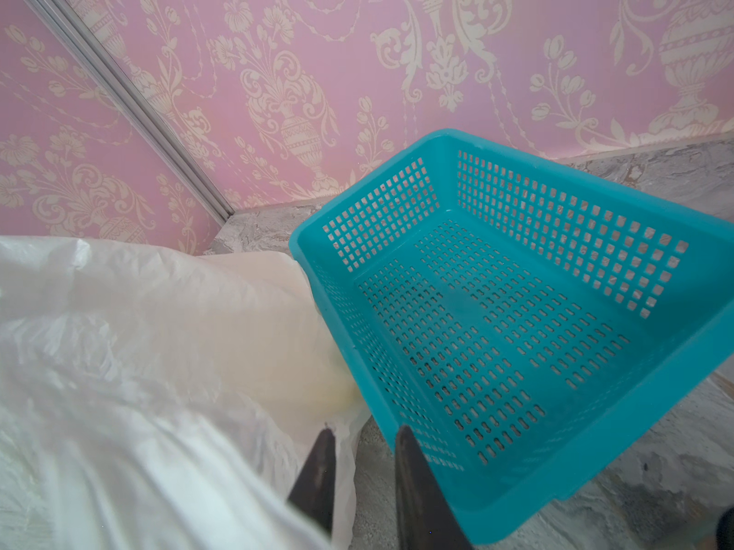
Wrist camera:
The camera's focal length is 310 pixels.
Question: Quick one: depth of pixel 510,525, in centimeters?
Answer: 16.0 cm

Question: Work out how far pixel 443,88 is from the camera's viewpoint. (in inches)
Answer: 17.6 in

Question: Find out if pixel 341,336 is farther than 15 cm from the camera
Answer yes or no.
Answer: yes

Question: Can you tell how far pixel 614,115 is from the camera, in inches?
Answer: 16.3 in

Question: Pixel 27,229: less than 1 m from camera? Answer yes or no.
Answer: yes

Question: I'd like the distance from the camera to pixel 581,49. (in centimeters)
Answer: 37.1 cm

